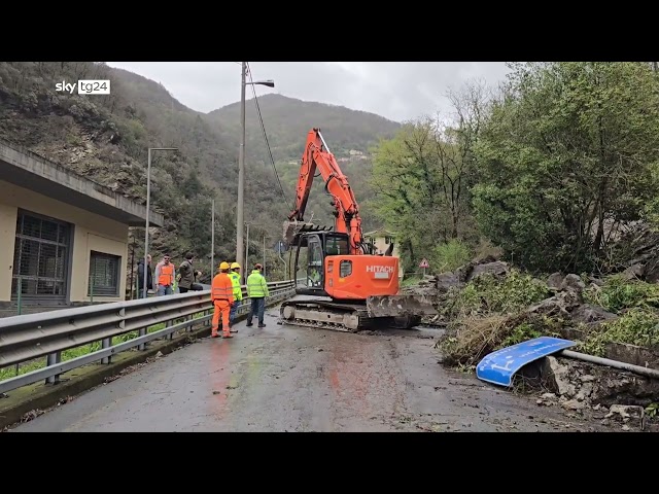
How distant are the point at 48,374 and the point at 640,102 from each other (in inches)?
714

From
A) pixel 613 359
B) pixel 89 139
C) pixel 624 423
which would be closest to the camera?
pixel 624 423

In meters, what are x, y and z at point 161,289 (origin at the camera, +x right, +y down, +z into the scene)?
(-4.88, 1.24, 14.75)

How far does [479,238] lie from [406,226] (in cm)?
596

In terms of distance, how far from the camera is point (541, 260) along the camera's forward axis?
22.8 m

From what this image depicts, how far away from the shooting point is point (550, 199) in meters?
18.9

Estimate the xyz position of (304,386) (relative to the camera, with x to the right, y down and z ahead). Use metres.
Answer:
(-0.33, 1.80, 6.57)

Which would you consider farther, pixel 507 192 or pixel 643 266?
pixel 507 192

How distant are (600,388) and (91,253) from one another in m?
19.3

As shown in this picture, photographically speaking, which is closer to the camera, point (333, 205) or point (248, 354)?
point (248, 354)

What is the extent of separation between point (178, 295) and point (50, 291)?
9.75 m

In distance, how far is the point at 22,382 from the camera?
518cm

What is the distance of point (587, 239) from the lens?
67.8 ft

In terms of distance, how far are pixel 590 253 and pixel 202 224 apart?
140 ft

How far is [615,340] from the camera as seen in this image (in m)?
7.48

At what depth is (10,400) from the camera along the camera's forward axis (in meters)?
5.09

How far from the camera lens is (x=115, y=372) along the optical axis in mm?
7156

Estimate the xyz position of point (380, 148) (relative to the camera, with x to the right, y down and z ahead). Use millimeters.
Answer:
(4080, -7872, 40750)

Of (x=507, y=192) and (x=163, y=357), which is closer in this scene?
(x=163, y=357)

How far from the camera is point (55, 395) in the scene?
5570 millimetres

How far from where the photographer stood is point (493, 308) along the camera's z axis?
11742mm

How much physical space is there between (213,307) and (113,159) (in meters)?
38.2

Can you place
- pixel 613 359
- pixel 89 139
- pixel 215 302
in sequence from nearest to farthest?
1. pixel 613 359
2. pixel 215 302
3. pixel 89 139
